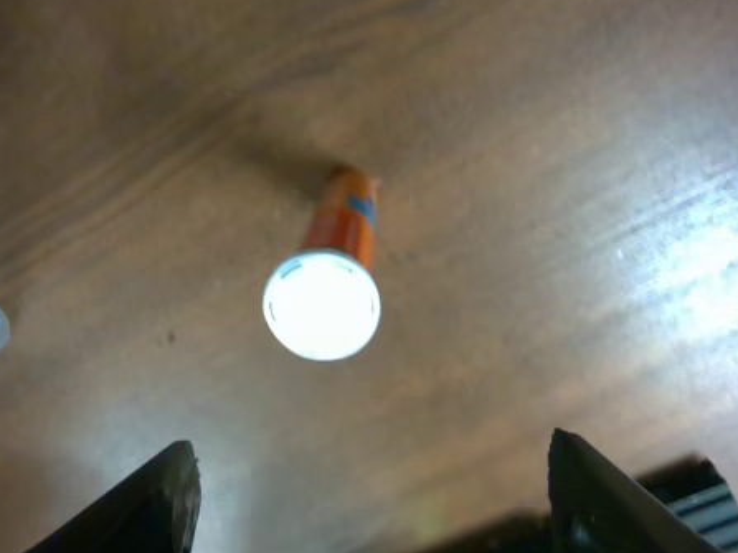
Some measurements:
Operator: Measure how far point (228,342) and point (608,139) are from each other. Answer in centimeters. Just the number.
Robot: 23.6
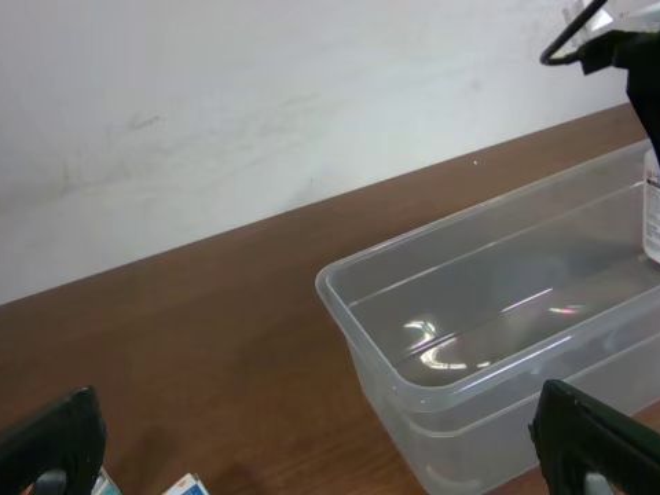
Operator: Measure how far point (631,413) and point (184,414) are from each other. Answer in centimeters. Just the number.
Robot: 30.3
